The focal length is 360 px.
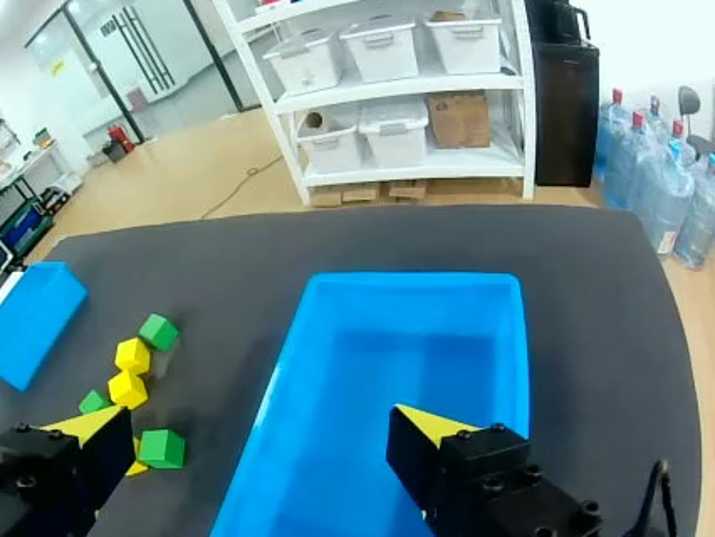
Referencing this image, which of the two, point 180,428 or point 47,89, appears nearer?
point 180,428

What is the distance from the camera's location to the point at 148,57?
281.5 centimetres

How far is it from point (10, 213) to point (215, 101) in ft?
9.514

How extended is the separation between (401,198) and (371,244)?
127.3cm

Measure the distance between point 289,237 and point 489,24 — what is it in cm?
115.3

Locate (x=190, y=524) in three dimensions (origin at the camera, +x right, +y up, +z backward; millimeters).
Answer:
(-129, -221, -220)

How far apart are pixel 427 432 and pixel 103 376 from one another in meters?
0.440

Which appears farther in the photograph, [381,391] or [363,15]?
[363,15]

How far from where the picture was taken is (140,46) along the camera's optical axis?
106.40 inches

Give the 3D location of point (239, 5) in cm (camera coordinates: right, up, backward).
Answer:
(-43.7, 118.3, -119.6)

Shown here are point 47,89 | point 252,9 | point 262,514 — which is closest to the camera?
point 262,514

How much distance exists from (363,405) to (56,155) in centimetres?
514.7

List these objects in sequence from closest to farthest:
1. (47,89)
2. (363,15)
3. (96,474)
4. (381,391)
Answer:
(96,474) < (381,391) < (363,15) < (47,89)

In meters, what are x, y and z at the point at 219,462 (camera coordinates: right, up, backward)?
(-0.115, -0.173, -0.263)

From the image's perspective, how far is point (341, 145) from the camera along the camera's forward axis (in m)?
1.499

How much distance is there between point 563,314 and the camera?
0.977ft

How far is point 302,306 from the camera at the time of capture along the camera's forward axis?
27.7 centimetres

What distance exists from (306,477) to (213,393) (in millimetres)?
137

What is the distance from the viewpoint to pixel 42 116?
2.973 metres

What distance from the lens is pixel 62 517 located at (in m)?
0.044

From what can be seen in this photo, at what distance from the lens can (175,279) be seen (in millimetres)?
461

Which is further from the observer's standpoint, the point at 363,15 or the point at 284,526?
the point at 363,15

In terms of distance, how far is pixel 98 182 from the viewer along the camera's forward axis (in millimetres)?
3204
